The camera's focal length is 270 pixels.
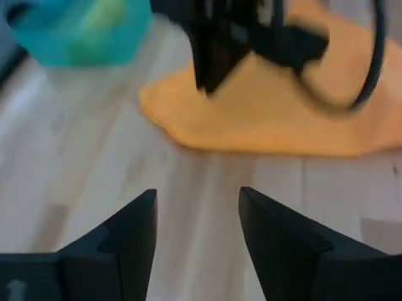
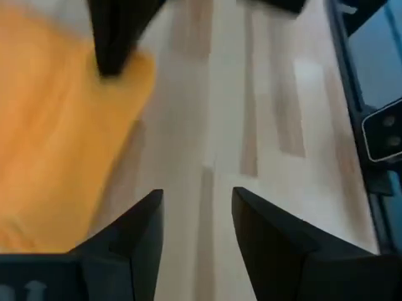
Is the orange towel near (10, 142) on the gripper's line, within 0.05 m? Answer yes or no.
no
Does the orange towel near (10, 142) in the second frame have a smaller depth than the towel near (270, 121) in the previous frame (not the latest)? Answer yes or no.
yes
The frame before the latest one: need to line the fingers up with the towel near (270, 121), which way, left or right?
right
